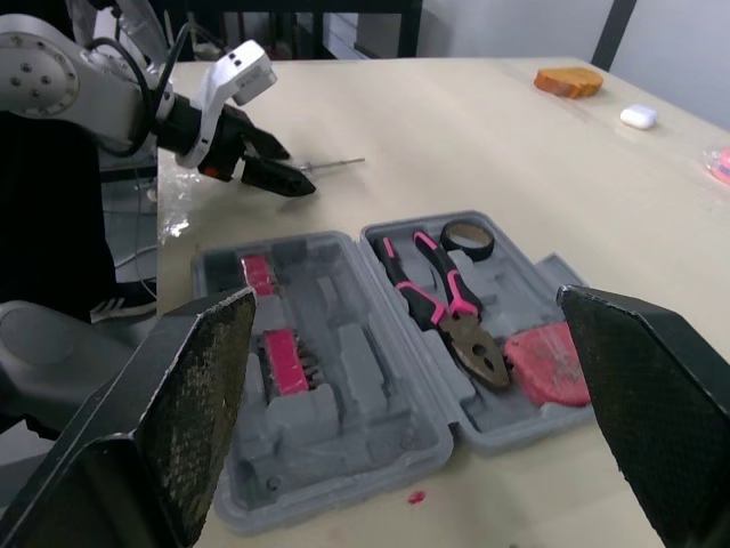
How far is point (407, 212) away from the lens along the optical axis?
0.423 metres

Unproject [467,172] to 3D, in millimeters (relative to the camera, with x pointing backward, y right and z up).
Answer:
(-488, 109, 104)

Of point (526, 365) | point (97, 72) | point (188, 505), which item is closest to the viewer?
point (188, 505)

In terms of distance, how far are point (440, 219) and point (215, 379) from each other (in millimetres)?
320

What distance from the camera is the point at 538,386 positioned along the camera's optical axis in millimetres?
256

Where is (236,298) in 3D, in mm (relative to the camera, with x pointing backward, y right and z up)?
(-91, -26, -6)

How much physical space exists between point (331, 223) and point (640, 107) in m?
0.525

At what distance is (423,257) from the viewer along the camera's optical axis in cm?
35.2

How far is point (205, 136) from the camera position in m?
0.373

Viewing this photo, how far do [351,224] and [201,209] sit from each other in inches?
5.38

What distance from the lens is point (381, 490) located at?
0.214 meters

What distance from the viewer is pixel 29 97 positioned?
299 mm

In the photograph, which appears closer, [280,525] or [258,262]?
[280,525]

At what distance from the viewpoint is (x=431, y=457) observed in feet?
0.723

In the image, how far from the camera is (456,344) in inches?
10.94

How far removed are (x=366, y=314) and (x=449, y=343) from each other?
0.190ft

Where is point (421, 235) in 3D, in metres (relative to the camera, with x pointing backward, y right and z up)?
(-0.358, 0.043, 0.026)

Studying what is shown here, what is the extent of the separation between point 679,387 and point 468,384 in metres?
0.201

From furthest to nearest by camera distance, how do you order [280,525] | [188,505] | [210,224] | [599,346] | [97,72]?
[210,224]
[97,72]
[280,525]
[599,346]
[188,505]

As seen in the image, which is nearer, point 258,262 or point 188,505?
point 188,505

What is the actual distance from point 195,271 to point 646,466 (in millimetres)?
300

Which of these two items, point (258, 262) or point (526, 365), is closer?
point (526, 365)

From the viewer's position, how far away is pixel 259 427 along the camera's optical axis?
0.778 feet
